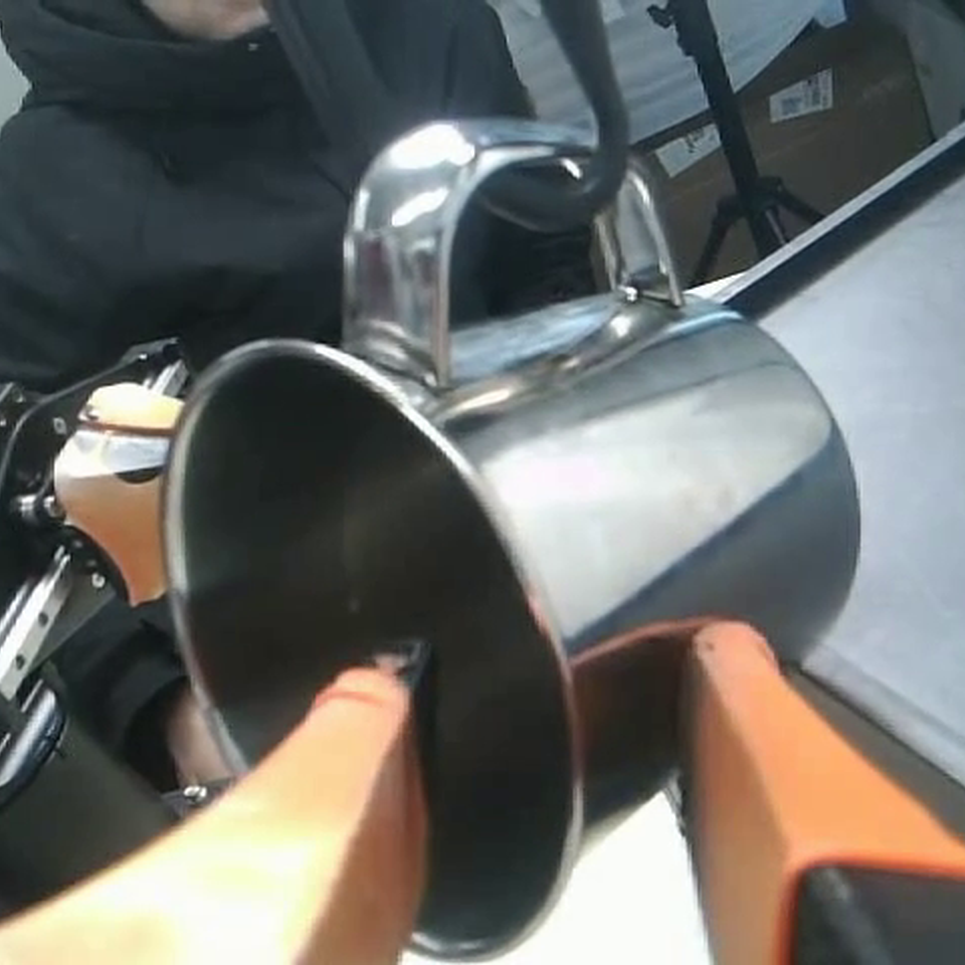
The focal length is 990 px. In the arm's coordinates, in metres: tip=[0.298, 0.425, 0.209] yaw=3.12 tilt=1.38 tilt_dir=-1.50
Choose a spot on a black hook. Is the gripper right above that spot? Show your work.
Black hook: at (604, 101)
Going straight down, the gripper lands at: (566, 703)
Error right in the picture ~ 0.028 m
Error up in the picture ~ 0.041 m
Picture right, in the arm's axes = (cos(yaw), sin(yaw)) = (cos(3.12), sin(3.12)) = (-1.000, 0.022)
Picture up, in the arm's axes = (-sin(yaw), cos(yaw)) = (-0.022, -1.000)
Move = error right * picture right + error up * picture up = 0.028 * (-1.000, 0.022) + 0.041 * (-0.022, -1.000) = (-0.029, -0.040) m
Target = tip + move = (0.298, 0.425) + (-0.029, -0.040) = (0.269, 0.385) m
Distance to move = sqrt((-0.029)**2 + (-0.040)**2) = 0.049 m
Lined up (within 0.02 m)? 0.049 >= 0.02, so no
